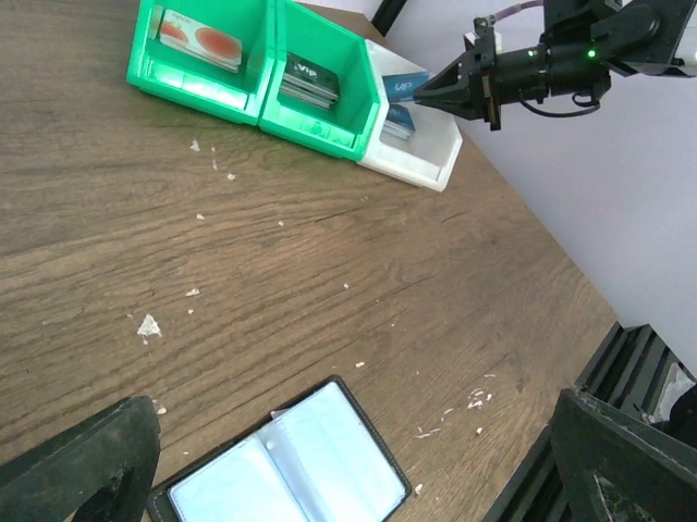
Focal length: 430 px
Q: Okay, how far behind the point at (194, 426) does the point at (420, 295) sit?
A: Around 17.9 cm.
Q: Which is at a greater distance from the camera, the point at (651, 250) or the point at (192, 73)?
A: The point at (651, 250).
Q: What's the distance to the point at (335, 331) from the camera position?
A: Around 37.0 cm.
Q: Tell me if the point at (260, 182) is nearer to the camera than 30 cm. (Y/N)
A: N.
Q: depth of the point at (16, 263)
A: Around 27.3 cm.
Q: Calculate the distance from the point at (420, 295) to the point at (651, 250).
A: Around 43.7 cm.
